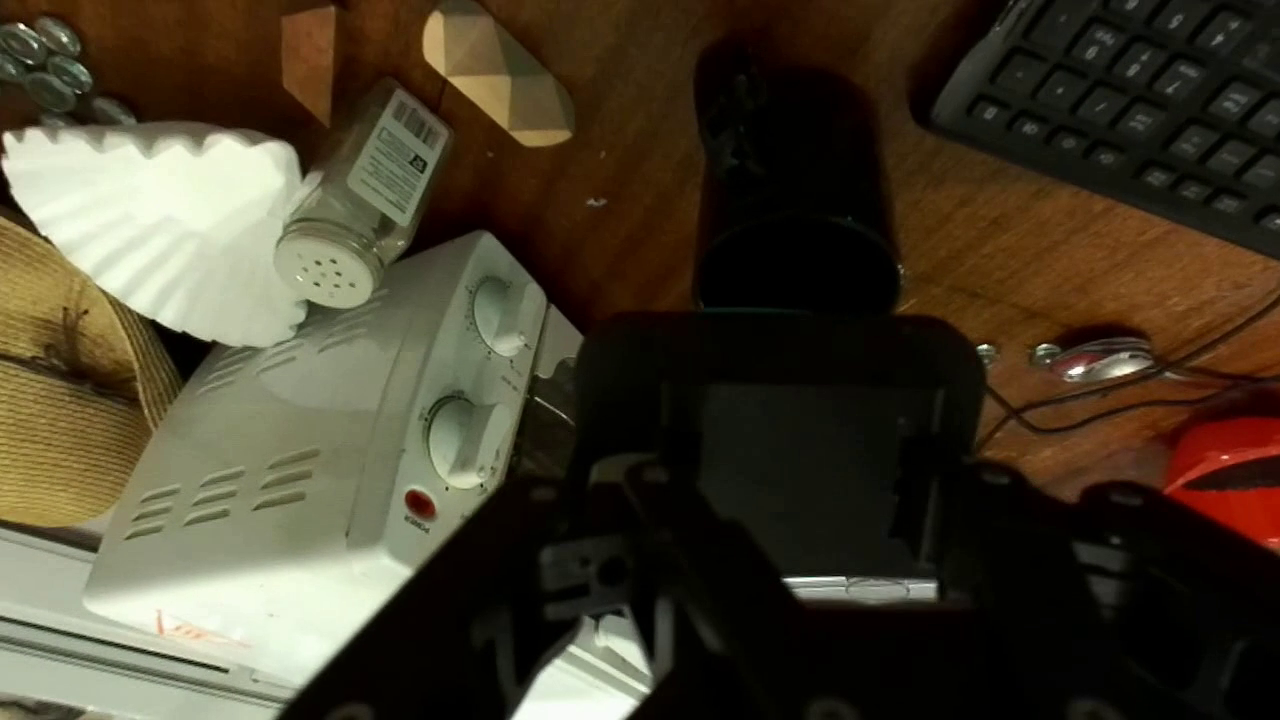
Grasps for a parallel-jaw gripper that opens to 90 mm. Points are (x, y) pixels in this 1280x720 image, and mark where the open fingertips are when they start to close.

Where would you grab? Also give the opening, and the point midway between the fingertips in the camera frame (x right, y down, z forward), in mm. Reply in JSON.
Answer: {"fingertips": [[1034, 379], [1143, 314]], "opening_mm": 72, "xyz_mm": [259, -8, 432]}

